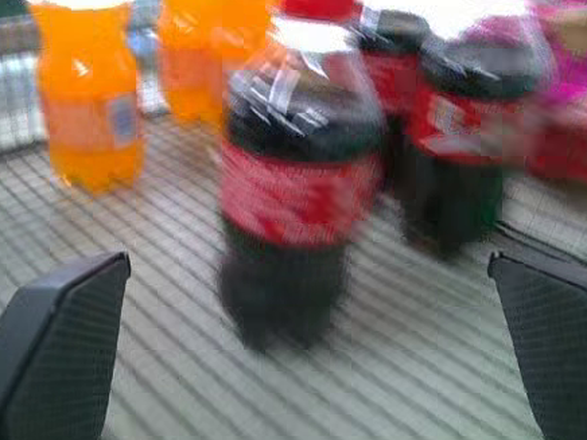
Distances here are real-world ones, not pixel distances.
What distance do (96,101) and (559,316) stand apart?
30.0 cm

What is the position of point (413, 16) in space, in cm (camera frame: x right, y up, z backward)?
(6.7, 11.3, -30.5)

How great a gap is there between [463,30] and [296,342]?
0.170 m

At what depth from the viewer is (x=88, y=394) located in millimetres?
78

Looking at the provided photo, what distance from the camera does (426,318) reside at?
27.7cm

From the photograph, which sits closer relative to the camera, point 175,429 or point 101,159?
point 175,429

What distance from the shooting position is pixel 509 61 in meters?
0.262

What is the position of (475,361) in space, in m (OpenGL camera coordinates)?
(0.086, -0.067, -0.254)

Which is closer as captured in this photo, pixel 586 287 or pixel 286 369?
pixel 586 287

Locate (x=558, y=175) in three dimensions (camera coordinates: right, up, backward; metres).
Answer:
(0.197, 0.033, -0.410)

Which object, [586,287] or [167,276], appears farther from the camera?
[167,276]

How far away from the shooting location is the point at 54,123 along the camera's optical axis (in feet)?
1.045

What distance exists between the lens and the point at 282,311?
240mm

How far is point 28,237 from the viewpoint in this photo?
12.30 inches

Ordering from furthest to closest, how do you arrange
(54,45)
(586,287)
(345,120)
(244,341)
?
(54,45), (244,341), (345,120), (586,287)

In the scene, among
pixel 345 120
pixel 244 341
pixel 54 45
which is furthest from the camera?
pixel 54 45

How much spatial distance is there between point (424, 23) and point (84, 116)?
0.672 ft

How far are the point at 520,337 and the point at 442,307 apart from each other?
0.648ft

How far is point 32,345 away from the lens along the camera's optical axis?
0.207 feet

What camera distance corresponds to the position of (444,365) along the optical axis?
0.819 feet

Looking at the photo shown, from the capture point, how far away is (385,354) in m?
0.252

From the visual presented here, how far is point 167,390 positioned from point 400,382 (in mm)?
102

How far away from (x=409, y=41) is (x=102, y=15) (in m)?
0.177
